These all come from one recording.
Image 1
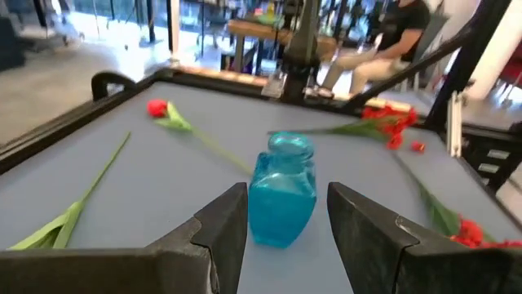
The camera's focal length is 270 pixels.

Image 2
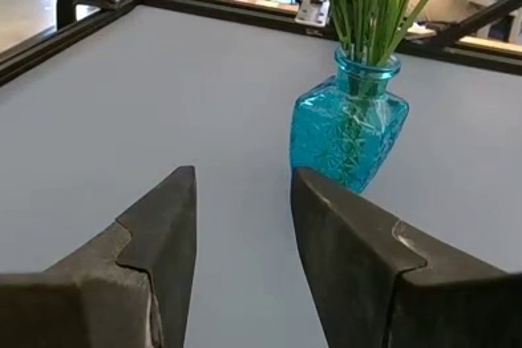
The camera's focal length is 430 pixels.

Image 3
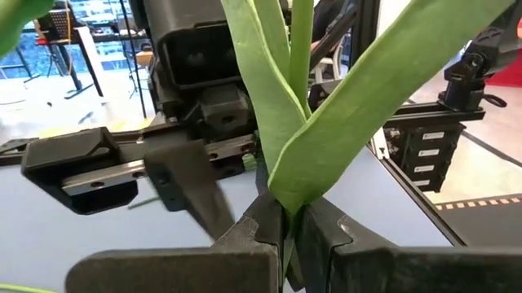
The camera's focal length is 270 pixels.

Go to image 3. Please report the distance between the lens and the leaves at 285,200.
approximately 0.085 meters
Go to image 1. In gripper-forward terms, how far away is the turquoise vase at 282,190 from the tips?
approximately 0.128 meters
